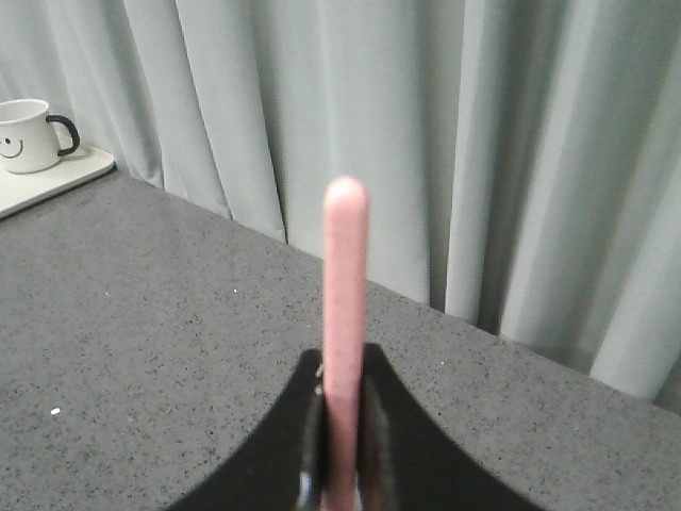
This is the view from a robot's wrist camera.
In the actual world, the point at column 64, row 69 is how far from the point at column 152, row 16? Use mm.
~277 millimetres
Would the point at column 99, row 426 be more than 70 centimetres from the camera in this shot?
Nope
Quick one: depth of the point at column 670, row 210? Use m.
~0.377 metres
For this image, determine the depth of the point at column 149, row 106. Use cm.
~70.7 centimetres
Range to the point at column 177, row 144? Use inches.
~26.1 inches
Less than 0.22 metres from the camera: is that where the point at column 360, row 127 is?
Nope
